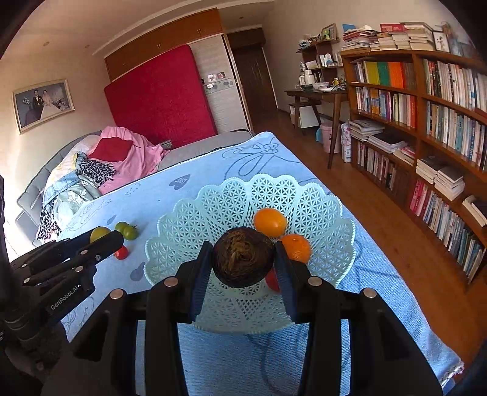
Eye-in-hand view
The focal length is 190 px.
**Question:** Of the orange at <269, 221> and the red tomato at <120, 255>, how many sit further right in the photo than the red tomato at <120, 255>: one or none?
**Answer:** one

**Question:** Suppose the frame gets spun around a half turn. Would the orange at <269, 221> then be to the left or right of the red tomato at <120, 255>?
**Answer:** left

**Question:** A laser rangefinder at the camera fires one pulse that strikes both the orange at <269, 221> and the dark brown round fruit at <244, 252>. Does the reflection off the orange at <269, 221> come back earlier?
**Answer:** no

